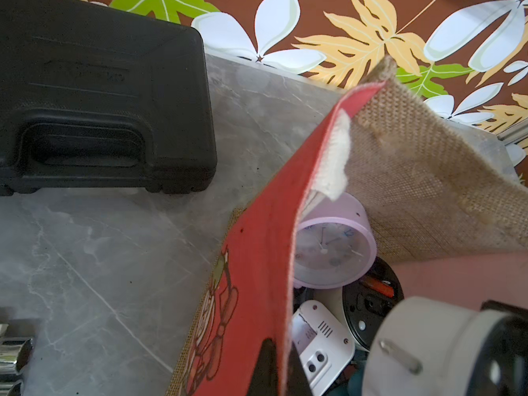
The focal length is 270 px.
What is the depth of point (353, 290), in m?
0.238
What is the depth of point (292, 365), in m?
0.079
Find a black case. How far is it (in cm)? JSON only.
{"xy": [55, 91], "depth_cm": 23.5}
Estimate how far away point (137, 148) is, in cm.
26.8
